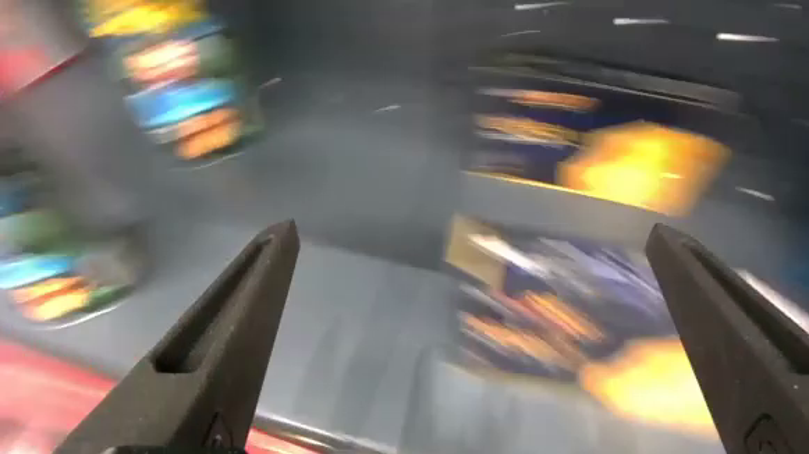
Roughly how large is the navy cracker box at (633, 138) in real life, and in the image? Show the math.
Physical size ≈ 24.3 cm
Edges: (472, 107), (726, 157)
Size in pixels = sqrt((726 - 472)^2 + (157 - 107)^2) = 259 px
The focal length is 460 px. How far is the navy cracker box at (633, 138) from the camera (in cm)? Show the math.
Distance from the camera = focal length * physical size / size in pixels = 460 * 24.3 / 259 = 43.2 cm
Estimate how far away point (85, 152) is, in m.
0.416
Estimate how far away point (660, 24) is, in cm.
35.3
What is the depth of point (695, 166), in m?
0.425
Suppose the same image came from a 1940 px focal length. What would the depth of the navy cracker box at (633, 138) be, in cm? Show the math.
Distance from the camera = focal length * physical size / size in pixels = 1940 * 24.3 / 259 = 182.0 cm
